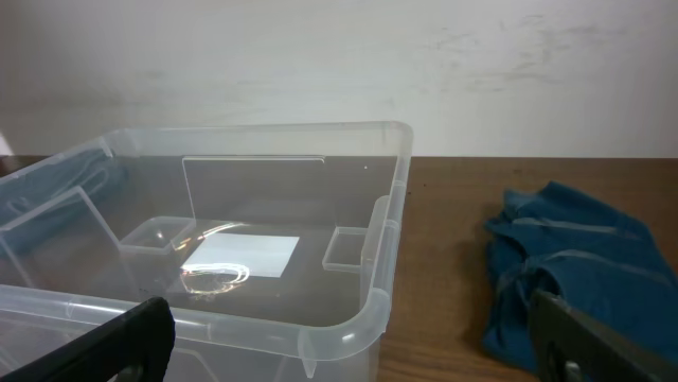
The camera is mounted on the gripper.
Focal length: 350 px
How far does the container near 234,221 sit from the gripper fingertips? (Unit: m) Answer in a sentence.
The distance separating the container near 234,221 from the fingertips is 0.402 m.
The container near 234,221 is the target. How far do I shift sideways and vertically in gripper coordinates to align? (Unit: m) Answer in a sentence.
To center the container near 234,221 on the tool axis, the gripper moves 0.141 m left and 0.164 m down.
